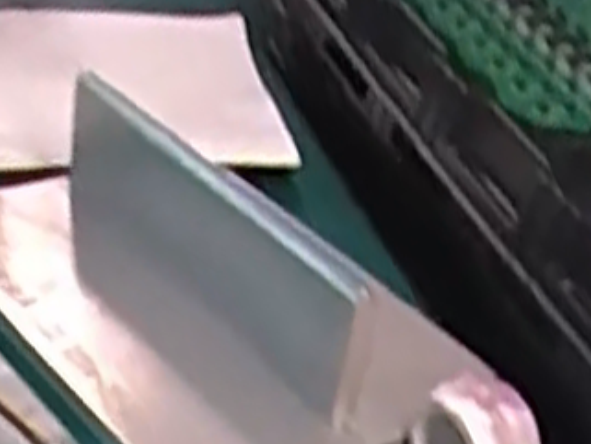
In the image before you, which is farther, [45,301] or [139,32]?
[139,32]

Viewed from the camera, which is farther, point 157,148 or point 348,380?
point 157,148

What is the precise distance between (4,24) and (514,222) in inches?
12.90

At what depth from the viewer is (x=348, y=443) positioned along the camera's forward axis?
431mm

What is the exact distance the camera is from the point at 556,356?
0.454 m

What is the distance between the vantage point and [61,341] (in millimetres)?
456

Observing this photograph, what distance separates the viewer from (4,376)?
0.447 metres

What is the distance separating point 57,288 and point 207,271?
55 mm

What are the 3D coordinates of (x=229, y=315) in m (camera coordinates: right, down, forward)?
(-0.023, 0.033, 0.472)

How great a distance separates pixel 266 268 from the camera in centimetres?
47.0

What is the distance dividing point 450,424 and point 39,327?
0.475 feet

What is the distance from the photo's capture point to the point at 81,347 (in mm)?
456

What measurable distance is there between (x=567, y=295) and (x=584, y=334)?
16 millimetres

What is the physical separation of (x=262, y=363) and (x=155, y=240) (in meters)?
0.074

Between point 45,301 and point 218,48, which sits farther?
point 218,48

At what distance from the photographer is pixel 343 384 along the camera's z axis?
0.430 m

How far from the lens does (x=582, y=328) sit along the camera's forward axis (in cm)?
43.9

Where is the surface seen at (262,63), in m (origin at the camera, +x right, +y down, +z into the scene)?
(-0.018, -0.083, 0.713)

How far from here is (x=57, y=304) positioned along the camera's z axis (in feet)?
1.561

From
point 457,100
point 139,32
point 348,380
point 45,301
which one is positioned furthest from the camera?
point 139,32

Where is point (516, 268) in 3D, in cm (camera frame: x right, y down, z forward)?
(7.6, 1.6, 46.9)

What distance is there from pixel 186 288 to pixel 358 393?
85 millimetres

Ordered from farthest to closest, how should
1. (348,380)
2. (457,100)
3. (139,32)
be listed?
(139,32)
(457,100)
(348,380)
